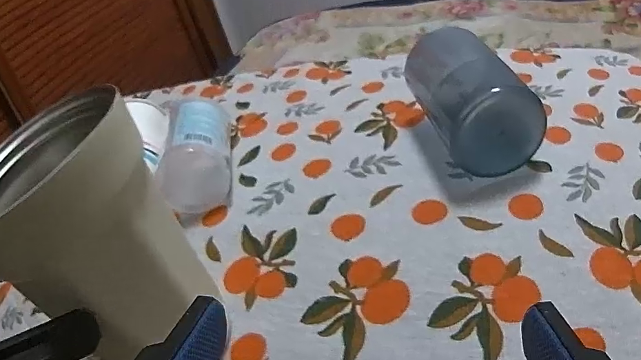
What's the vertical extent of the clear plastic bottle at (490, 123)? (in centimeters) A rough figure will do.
6 centimeters
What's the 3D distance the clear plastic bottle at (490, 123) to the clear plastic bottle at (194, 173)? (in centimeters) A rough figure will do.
19 centimeters
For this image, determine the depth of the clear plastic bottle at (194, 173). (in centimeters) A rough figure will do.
27 centimeters
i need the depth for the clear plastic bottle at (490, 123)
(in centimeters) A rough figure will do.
23 centimeters
